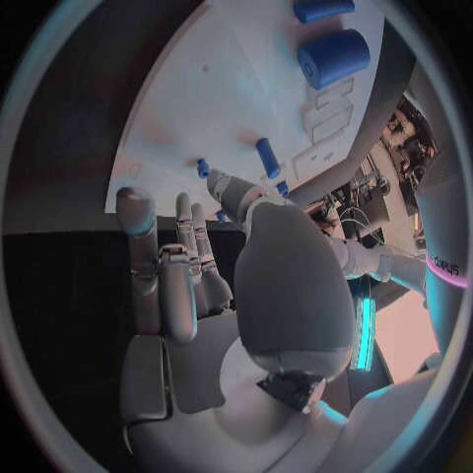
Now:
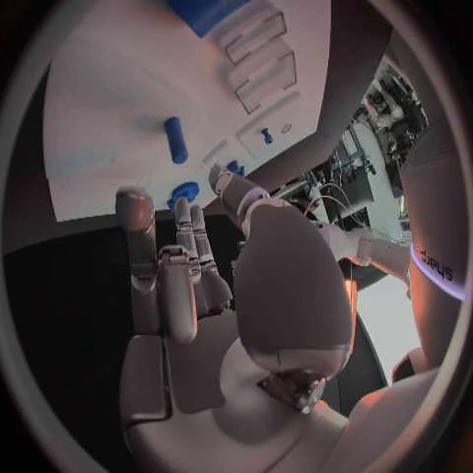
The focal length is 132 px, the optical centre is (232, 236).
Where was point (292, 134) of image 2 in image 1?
[330, 161]
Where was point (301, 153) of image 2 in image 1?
[330, 176]
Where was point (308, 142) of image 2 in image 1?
[338, 167]
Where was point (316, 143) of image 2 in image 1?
[344, 167]
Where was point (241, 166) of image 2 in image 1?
[287, 185]
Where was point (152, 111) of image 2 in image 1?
[249, 126]
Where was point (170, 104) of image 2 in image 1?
[264, 126]
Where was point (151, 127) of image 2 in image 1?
[242, 140]
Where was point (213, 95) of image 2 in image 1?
[292, 126]
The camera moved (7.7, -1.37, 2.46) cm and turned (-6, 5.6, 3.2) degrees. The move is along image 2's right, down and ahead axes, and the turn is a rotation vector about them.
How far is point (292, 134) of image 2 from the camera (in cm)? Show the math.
Same point in image 1: (330, 161)
Lens distortion: too large to triangulate
Depth by eye: about 23.0 cm
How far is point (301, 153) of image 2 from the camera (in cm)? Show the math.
Same point in image 1: (330, 176)
Lens distortion: too large to triangulate
Depth by eye: about 35.1 cm
